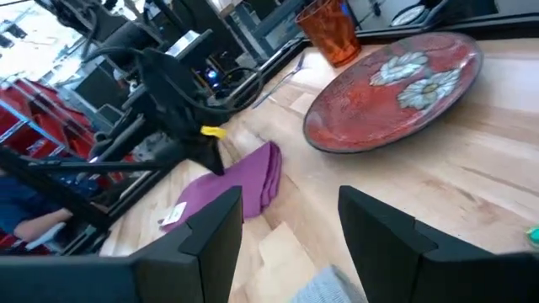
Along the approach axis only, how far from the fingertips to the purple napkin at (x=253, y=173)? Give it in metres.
~0.288 metres
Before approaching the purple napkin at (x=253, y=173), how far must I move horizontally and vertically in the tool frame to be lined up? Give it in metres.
0.032 metres to the left and 0.124 metres down
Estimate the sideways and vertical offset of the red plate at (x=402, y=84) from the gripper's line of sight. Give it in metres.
0.160 metres to the right and 0.015 metres up
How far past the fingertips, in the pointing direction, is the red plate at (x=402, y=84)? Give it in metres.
~0.256 metres
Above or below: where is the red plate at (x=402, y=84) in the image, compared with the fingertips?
above
